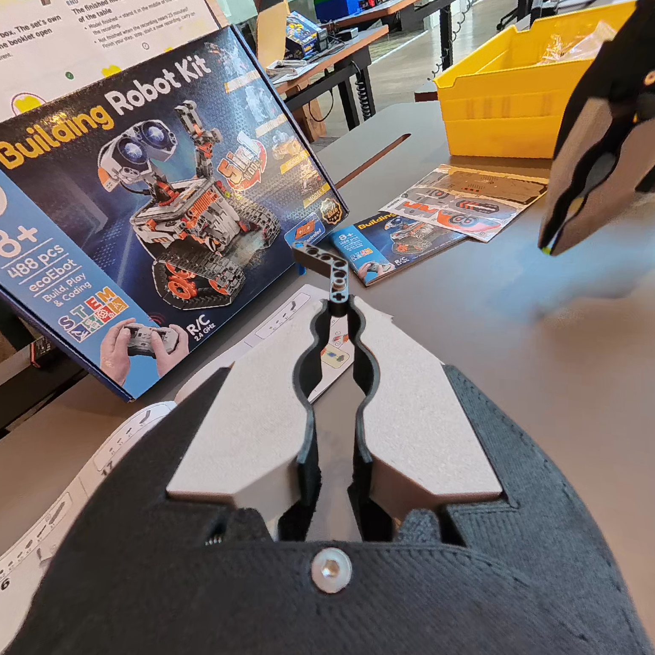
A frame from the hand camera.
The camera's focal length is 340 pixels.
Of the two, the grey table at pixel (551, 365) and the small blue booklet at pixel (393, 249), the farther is the small blue booklet.
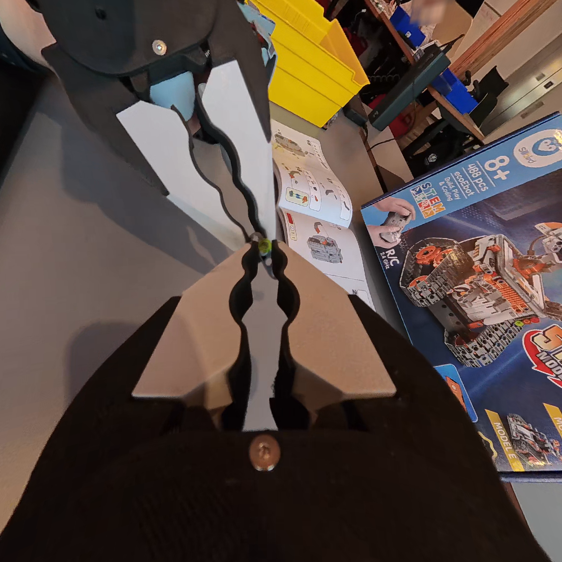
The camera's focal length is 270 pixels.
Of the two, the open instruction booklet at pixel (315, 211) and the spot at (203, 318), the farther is the open instruction booklet at pixel (315, 211).
